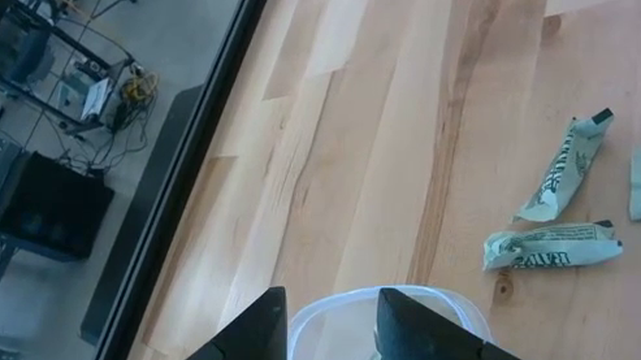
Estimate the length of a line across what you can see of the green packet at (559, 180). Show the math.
Real size ~ 5.1 cm
Opposite edges: (536, 220), (598, 113)
Apparent size = sqrt((598 - 536)**2 + (220 - 113)**2) = 124 px
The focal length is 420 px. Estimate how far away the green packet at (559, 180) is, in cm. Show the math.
Depth = focal length * real size / apparent size = 420 * 5.1 / 124 = 17.3 cm
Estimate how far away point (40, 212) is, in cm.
226.3
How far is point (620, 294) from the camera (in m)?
0.162
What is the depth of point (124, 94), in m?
2.858
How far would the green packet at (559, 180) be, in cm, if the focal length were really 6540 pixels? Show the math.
Depth = focal length * real size / apparent size = 6540 * 5.1 / 124 = 269.0 cm
